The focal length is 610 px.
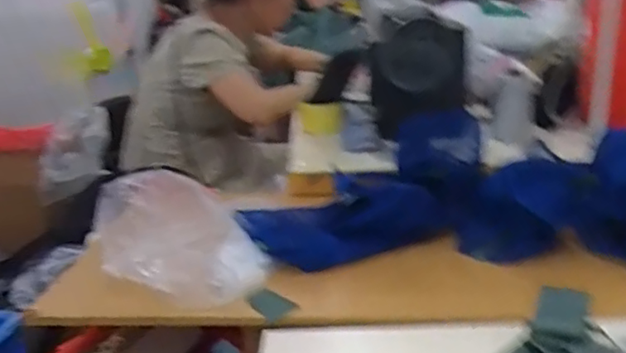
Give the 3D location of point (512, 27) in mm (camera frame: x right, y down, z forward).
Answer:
(628, -469, 1930)

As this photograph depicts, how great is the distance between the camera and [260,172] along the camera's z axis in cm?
155.7

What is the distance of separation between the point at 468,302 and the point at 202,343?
1.149 ft

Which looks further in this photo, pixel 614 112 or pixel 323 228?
pixel 614 112

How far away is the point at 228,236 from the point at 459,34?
1.778ft

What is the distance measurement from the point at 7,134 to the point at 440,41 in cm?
78.3

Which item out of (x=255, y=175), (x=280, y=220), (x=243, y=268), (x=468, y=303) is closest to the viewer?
(x=468, y=303)

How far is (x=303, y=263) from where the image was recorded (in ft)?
2.323

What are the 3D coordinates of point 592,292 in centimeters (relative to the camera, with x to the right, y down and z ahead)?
(27.8, 11.5, 60.9)

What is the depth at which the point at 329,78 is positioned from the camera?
42.72 inches

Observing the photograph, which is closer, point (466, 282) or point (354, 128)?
point (466, 282)

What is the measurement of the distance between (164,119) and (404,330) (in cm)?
100.1

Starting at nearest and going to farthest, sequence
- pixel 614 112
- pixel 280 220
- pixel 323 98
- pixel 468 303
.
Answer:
pixel 468 303
pixel 280 220
pixel 614 112
pixel 323 98

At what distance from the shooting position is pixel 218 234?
676mm

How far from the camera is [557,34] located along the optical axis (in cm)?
200.1

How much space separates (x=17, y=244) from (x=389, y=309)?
74.2cm

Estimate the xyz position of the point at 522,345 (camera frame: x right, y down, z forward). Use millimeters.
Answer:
(180, 145, 525)

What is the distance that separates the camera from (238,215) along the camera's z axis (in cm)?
69.7

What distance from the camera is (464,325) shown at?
0.559m

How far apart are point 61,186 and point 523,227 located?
0.724 meters

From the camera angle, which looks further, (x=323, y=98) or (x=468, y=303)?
(x=323, y=98)

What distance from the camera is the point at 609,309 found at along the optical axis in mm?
590

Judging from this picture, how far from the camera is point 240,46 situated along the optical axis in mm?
1360
